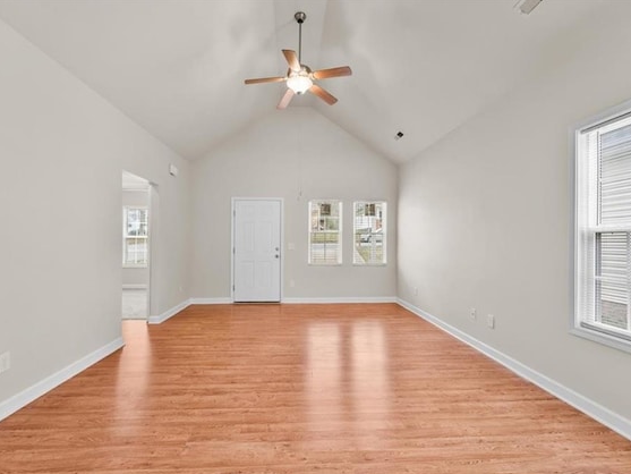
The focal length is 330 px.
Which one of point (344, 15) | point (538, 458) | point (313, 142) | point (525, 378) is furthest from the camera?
point (313, 142)

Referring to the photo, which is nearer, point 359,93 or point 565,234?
point 565,234

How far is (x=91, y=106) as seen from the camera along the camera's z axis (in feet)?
9.93

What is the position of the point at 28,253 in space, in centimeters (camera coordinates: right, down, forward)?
(-211, 12, 233)

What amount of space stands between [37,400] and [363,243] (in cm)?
516

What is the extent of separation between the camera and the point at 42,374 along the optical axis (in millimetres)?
2462

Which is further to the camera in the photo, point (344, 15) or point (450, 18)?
point (344, 15)

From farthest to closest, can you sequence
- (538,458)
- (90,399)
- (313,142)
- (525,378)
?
1. (313,142)
2. (525,378)
3. (90,399)
4. (538,458)

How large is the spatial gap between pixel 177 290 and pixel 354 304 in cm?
314

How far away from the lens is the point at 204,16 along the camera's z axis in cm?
300

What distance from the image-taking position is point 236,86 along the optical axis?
14.8 ft

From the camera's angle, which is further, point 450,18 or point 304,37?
point 304,37

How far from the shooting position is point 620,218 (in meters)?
2.26

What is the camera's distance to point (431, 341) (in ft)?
13.0

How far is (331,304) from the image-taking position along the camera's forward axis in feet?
20.1

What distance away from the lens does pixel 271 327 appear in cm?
455

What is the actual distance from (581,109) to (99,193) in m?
4.18

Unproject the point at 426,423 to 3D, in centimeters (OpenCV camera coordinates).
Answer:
(73, 124, 219)

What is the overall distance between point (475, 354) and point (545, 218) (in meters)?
1.62

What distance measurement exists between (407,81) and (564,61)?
1617 mm

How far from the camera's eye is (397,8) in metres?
3.01

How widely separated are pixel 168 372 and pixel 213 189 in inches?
152

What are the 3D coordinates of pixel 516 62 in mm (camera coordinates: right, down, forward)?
(1721, -1498, 2883)
